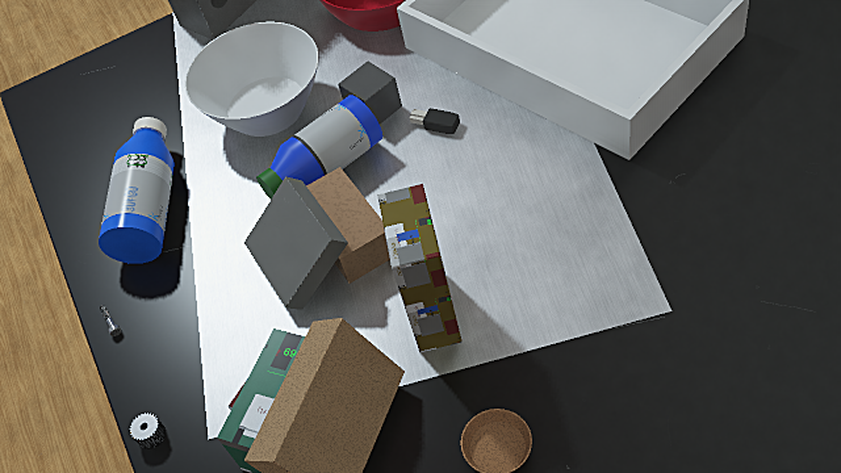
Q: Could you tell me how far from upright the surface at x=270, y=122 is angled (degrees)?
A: ~27°
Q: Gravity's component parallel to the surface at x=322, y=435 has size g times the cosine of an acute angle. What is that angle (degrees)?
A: ~32°
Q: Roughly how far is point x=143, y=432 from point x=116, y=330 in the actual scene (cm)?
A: ~11.2 cm
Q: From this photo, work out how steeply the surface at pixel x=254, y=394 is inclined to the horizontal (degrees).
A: ~0°
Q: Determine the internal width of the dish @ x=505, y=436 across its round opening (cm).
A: ~4.8 cm
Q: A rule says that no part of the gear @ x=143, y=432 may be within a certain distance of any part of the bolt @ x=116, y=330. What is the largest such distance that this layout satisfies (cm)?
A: ~9.4 cm
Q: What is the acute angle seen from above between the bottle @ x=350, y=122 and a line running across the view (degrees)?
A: ~41°
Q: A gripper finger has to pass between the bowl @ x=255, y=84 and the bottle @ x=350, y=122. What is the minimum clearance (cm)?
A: ~2.6 cm
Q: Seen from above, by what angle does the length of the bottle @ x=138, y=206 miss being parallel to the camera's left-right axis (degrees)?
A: ~87°
